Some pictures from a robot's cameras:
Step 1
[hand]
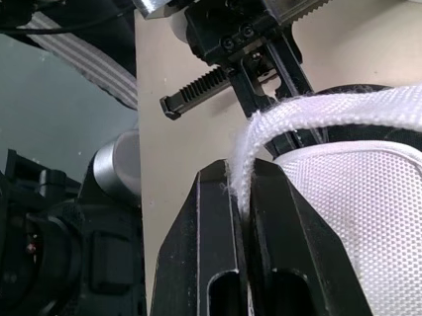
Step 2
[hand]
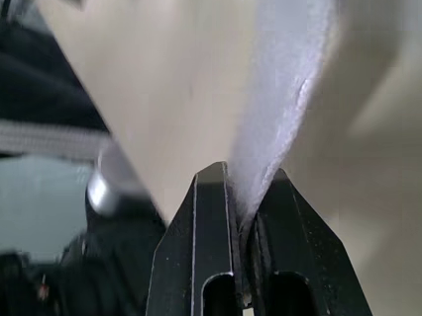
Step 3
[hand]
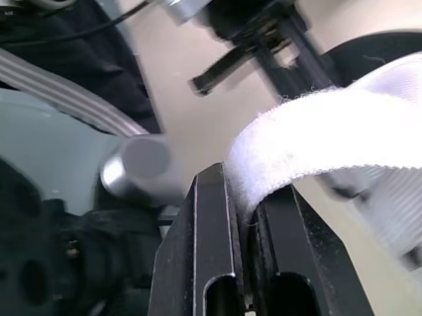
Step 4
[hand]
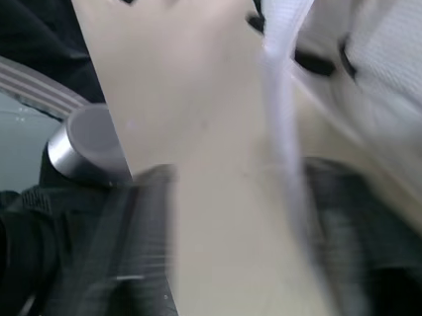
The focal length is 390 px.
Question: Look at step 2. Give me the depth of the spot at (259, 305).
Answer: Roughly 0.069 m from the viewpoint.

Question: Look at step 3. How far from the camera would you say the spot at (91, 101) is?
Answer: The camera is 0.932 m from the spot at (91, 101).

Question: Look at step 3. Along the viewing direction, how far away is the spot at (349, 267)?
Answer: 0.065 m from the camera.

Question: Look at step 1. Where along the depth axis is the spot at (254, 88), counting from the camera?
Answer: Estimated at 0.180 m.

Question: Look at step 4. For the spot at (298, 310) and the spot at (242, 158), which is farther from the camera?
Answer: That would be the spot at (242, 158).

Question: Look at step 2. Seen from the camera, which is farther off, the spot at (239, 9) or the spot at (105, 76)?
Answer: The spot at (105, 76) is deeper.

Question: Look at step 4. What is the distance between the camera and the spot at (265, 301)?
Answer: The spot at (265, 301) sits about 0.147 m away.

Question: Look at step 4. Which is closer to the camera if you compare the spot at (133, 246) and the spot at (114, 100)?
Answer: The spot at (133, 246) is closest.

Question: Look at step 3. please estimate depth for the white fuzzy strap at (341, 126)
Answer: 0.070 m, roughly.

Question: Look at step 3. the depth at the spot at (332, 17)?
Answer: I'd estimate 0.254 m.

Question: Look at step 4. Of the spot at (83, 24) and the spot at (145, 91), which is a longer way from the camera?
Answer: The spot at (83, 24), it's more distant.

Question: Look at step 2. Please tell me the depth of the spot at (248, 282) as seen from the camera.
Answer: Looks like 0.074 m.

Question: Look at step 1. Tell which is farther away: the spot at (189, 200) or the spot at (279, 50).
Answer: The spot at (279, 50) is more distant.

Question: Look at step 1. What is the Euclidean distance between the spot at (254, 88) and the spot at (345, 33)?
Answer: Roughly 0.080 m.

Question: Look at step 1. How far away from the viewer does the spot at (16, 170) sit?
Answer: 0.636 m.

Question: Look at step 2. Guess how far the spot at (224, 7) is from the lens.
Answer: It's 0.152 m away.

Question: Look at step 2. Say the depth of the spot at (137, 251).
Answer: 0.311 m or so.

